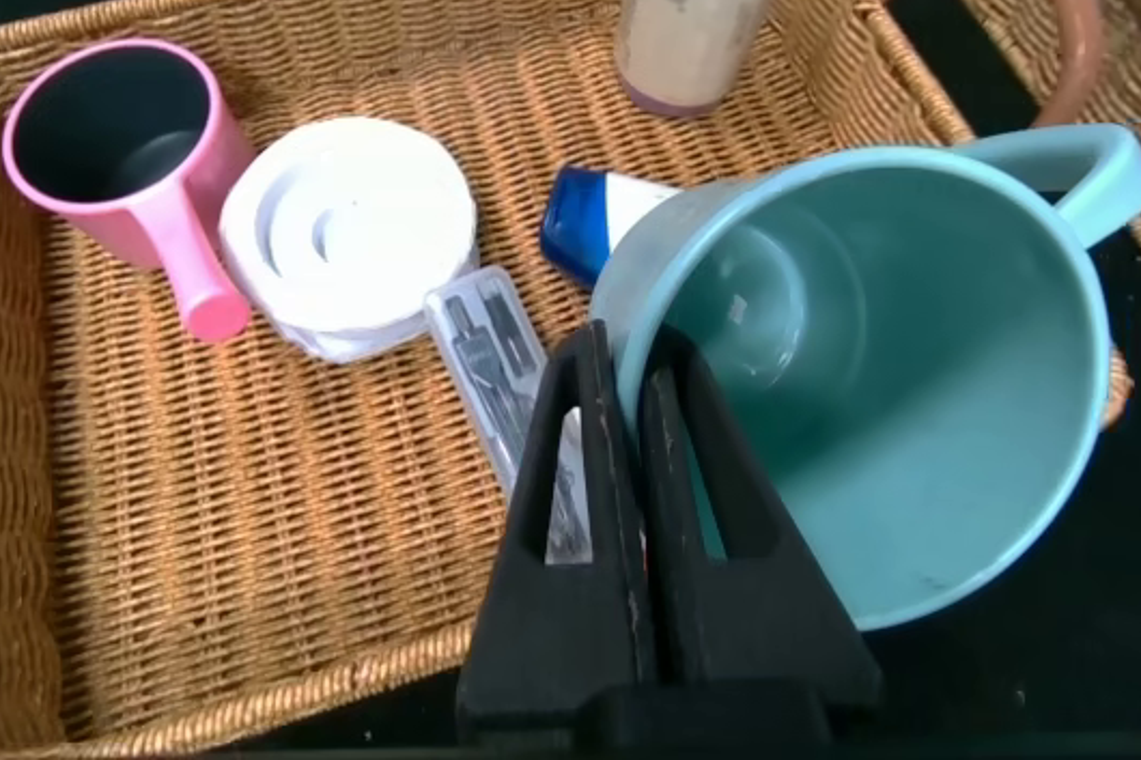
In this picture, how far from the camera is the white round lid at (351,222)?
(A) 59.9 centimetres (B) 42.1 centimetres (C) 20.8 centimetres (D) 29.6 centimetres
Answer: D
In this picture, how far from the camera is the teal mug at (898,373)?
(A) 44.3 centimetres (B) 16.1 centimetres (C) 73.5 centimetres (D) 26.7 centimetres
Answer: B
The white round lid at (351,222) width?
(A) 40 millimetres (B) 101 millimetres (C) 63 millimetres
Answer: B
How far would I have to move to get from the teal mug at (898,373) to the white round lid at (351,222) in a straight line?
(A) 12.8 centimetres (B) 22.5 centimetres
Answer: B
